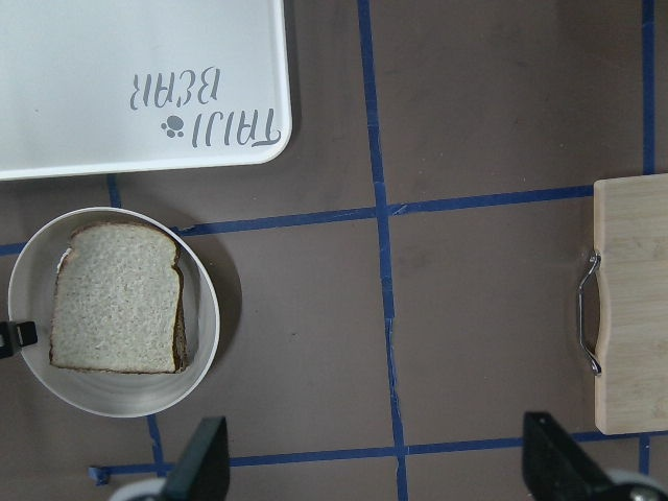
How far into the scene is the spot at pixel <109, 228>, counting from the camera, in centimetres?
43.2 centimetres
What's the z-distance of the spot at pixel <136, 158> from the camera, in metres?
0.442 metres
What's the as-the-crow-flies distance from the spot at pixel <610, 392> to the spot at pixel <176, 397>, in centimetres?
40.3 centimetres
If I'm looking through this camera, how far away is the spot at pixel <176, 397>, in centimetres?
45.7 centimetres
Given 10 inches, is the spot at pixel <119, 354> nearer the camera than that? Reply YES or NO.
NO
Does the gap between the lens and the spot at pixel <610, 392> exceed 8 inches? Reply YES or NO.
YES
